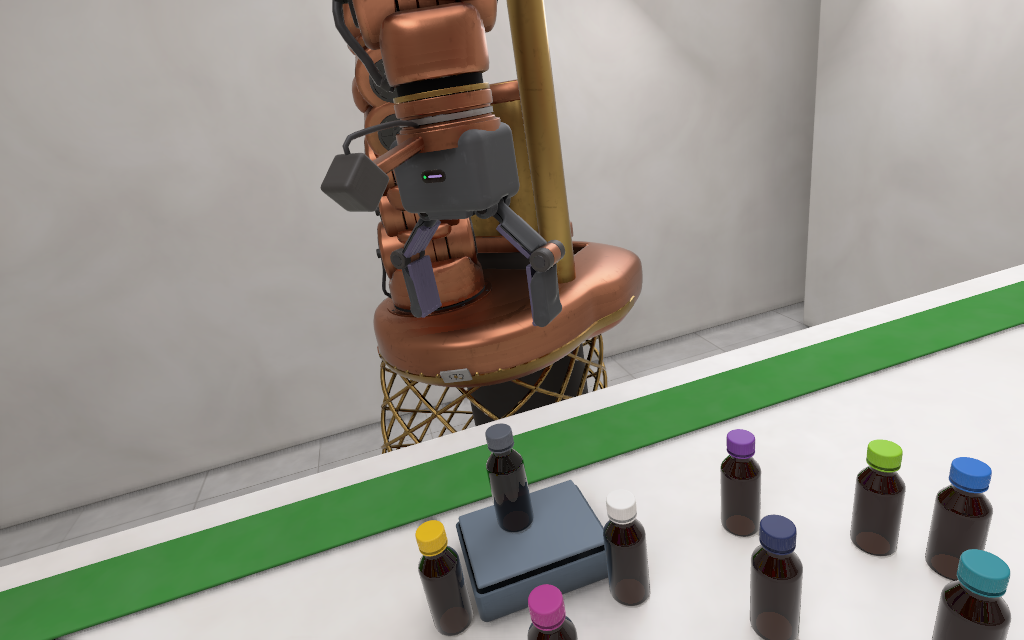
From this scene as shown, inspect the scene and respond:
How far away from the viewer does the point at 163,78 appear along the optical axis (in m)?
1.544

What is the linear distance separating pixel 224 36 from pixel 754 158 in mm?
1893

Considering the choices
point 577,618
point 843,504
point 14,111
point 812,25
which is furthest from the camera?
point 812,25

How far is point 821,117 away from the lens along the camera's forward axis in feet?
6.344

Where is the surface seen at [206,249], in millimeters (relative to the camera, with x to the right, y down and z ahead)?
(-968, -223, 1721)

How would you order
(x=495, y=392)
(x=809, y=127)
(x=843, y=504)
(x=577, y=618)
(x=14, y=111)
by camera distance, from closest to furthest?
(x=577, y=618) < (x=843, y=504) < (x=495, y=392) < (x=14, y=111) < (x=809, y=127)

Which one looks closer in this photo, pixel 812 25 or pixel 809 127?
pixel 812 25

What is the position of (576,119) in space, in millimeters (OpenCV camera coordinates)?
(227, -705, 1909)

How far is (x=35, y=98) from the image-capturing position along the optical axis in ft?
4.856

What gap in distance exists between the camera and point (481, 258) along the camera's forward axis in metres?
1.046

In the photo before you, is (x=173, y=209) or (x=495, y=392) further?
(x=173, y=209)

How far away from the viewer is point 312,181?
5.710 feet

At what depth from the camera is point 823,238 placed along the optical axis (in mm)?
2061

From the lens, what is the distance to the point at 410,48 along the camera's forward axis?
306mm

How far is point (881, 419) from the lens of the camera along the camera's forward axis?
58.3 centimetres

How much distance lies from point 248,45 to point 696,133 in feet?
5.055

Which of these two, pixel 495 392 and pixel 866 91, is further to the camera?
pixel 866 91

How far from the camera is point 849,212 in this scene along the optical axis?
1920 millimetres

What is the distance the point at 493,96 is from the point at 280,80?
1037 millimetres

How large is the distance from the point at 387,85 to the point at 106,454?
2.079 m

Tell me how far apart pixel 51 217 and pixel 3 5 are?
1.785ft

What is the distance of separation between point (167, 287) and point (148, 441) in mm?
564

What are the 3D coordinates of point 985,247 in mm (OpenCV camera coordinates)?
(1324, -203, 1518)
